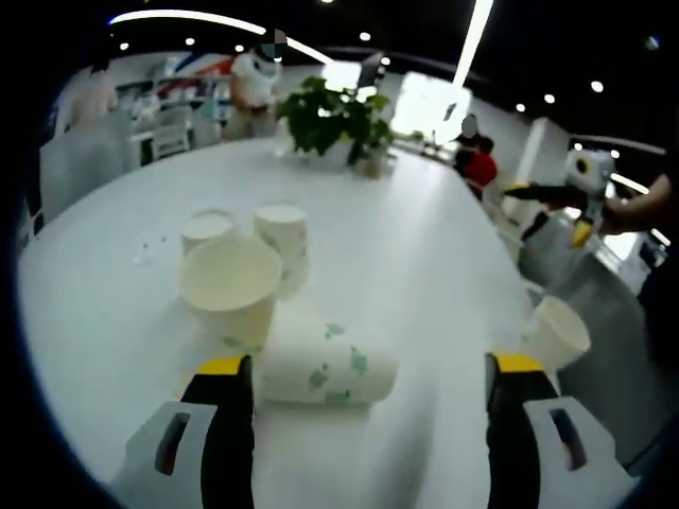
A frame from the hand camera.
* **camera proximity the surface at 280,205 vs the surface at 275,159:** the surface at 280,205
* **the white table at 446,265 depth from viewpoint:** 0.364 m
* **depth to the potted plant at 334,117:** 0.523 m
